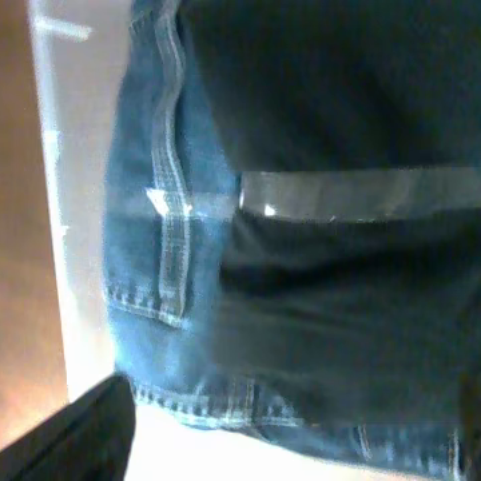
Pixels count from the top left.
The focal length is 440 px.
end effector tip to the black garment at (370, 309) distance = 2.9 inches
